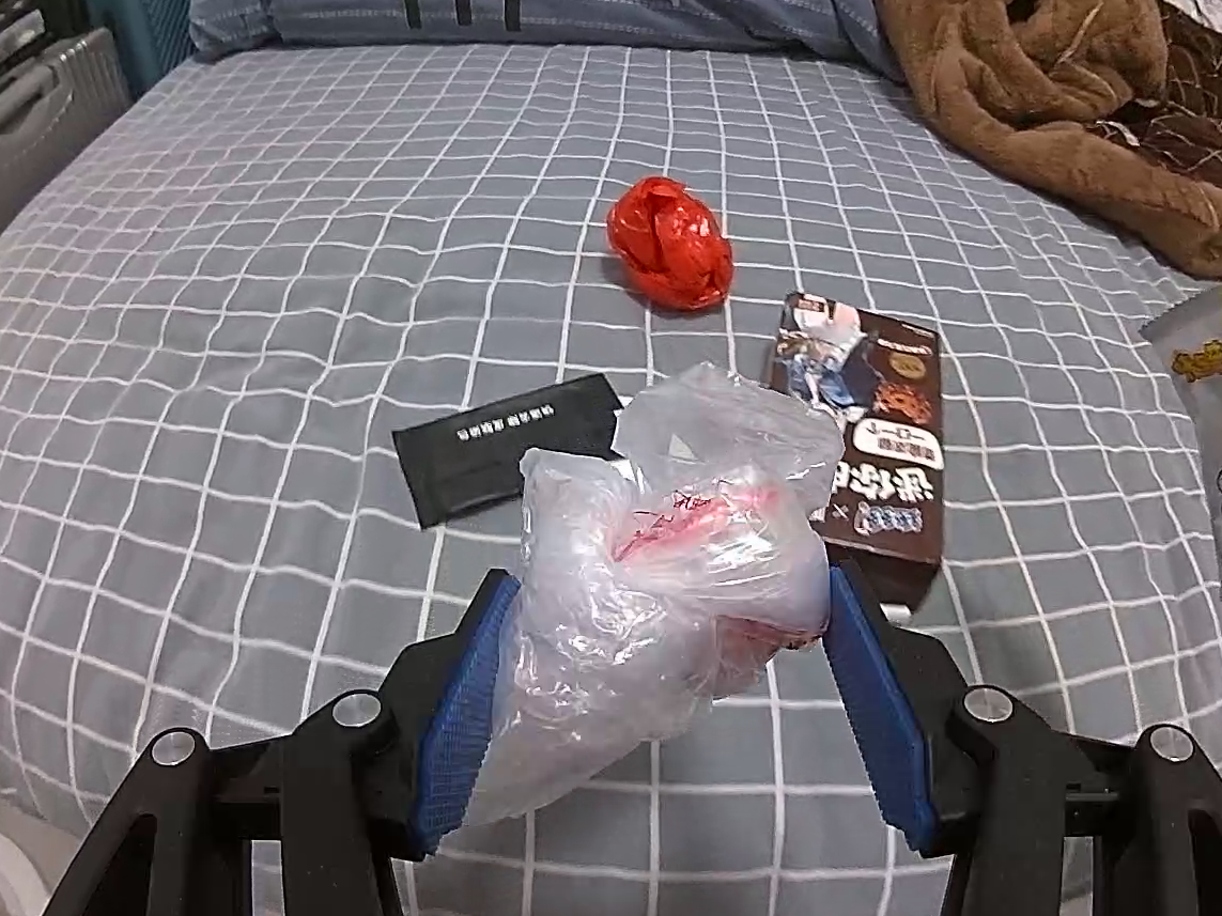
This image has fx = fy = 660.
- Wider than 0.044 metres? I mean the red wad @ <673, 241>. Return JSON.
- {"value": true}
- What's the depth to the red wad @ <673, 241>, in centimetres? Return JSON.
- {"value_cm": 37.1}
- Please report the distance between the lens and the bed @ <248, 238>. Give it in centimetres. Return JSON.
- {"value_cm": 42.3}
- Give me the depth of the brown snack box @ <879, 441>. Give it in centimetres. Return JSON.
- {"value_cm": 29.2}
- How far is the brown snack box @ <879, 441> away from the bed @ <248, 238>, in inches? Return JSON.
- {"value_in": 18.5}
